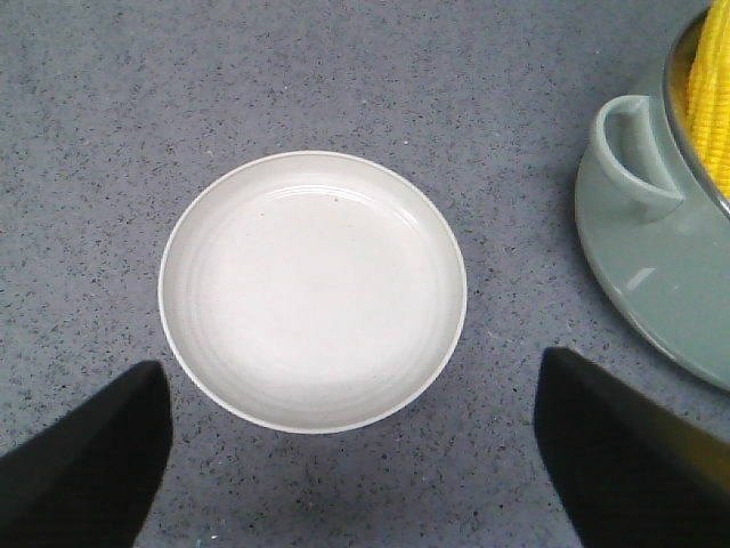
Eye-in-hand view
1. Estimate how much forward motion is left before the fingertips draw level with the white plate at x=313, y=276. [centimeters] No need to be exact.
24 centimeters.
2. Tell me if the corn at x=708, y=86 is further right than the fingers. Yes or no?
Yes.
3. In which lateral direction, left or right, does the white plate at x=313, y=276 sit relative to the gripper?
Left.
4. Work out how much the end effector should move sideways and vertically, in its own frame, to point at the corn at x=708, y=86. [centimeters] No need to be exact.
20 centimeters right and 4 centimeters up.
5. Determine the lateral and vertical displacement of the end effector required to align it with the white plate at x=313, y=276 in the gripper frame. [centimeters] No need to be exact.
2 centimeters left and 8 centimeters down.
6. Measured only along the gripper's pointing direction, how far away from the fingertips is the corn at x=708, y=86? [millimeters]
223 millimeters.
